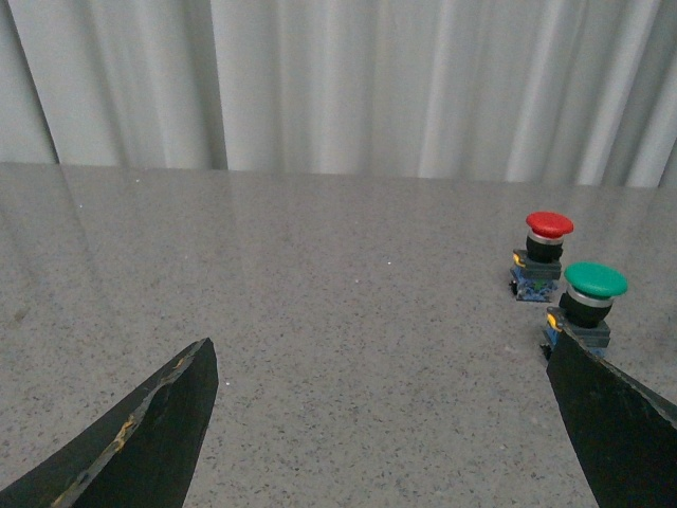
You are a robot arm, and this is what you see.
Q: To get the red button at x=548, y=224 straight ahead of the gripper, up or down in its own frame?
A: down
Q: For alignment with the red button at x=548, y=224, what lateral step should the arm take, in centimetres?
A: 16.9 to the right
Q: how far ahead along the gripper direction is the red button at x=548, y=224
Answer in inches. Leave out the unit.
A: 9.6
